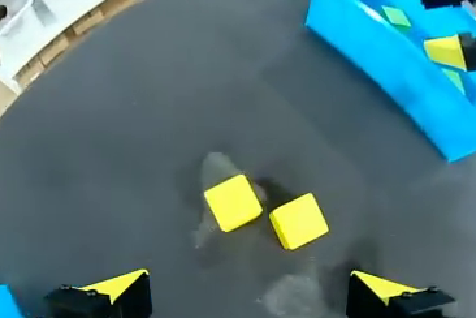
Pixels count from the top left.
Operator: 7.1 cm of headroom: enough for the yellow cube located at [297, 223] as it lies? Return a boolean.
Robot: True
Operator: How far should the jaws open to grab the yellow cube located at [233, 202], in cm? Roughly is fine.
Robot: A gripper closing on the yellow cube located at [233, 202] needs an opening of about 3 cm.
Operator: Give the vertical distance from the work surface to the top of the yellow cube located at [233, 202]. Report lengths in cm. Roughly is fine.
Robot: Measured up from the work surface, the highest point of the yellow cube located at [233, 202] is at 3 cm.
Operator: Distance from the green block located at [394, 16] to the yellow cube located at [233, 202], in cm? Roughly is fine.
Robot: The distance of the yellow cube located at [233, 202] from the green block located at [394, 16] is about 27 cm.
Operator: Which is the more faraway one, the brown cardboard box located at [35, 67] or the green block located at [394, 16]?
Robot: When the brown cardboard box located at [35, 67] and the green block located at [394, 16] are compared by camera distance, the farther is the brown cardboard box.
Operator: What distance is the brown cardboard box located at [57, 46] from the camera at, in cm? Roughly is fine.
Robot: From where the picture was taken, the brown cardboard box located at [57, 46] is about 105 cm away.
